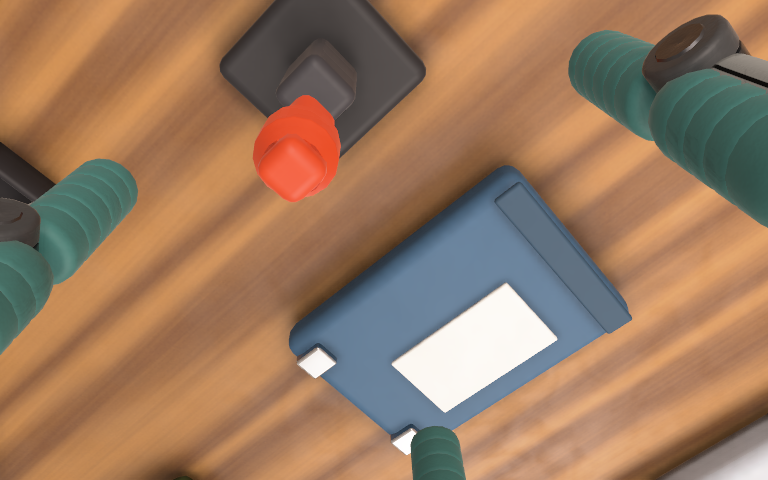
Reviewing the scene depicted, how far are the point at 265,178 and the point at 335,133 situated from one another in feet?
0.103

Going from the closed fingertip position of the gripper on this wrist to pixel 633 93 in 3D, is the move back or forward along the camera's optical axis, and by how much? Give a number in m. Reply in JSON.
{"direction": "back", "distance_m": 0.056}

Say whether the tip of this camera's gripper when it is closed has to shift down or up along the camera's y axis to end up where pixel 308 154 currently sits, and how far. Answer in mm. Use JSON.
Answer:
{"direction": "up", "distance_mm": 29}

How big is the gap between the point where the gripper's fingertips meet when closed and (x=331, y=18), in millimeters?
176

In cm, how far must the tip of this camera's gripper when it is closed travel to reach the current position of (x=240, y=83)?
18.5

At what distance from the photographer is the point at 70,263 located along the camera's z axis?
4.89 inches

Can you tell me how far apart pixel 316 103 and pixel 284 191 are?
53 millimetres

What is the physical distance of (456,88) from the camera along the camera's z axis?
13.25 inches

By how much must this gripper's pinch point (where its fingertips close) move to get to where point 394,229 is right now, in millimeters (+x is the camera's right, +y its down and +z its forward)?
(7, -10, 208)

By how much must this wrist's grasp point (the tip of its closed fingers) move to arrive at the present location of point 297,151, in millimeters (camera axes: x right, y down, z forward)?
(-25, -30, 17)

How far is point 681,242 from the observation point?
38.4 cm

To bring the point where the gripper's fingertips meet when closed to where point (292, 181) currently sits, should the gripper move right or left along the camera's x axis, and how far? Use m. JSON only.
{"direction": "left", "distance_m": 0.027}

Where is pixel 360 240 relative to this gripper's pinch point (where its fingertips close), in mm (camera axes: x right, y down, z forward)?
(-13, -3, 211)

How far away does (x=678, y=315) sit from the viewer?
1.342 ft

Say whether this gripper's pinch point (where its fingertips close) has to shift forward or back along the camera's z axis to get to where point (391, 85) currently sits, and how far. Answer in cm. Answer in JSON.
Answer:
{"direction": "forward", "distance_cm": 15.0}

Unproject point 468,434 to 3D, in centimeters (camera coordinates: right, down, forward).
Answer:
(6.2, 14.4, 45.4)

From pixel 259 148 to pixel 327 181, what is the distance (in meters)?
0.024

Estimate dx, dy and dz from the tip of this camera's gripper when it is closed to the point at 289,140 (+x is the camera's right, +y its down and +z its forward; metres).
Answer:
(-0.027, -0.033, 0.018)

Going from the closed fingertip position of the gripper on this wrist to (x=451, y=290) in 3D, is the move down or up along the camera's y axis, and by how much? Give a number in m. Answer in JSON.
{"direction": "down", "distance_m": 0.027}

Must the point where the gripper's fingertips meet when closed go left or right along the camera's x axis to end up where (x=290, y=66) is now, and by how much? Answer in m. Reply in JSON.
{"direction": "left", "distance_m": 0.045}
